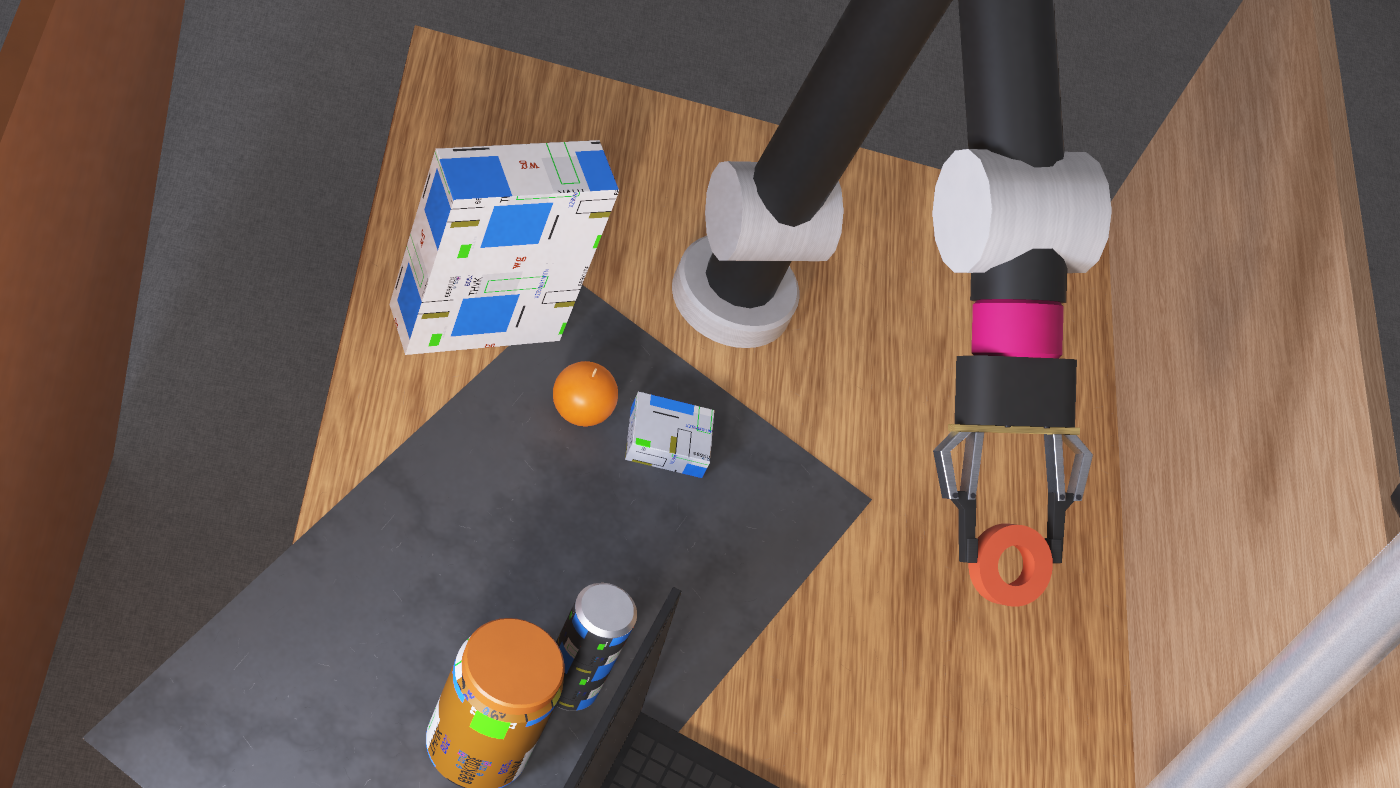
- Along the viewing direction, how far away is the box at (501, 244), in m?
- 2.03 m
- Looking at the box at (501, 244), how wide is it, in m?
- 0.18 m
